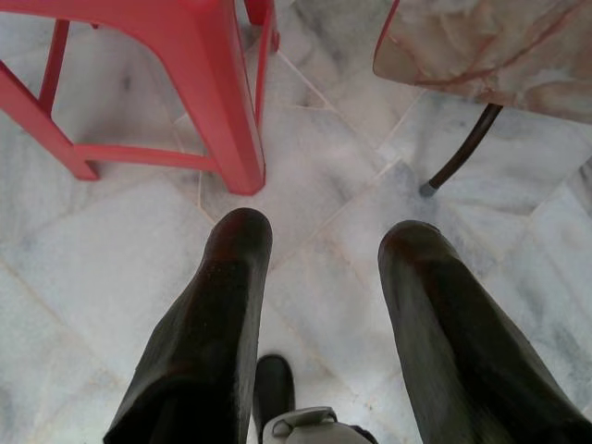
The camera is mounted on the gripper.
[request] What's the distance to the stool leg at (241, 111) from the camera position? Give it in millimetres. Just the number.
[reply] 442
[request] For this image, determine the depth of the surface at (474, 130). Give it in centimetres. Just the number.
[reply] 57
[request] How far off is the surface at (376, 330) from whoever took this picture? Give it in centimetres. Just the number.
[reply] 66
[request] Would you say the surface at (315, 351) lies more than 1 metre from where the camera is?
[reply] no
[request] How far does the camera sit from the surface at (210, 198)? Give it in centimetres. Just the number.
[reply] 67
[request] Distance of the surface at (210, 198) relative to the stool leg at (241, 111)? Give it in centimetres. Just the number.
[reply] 26
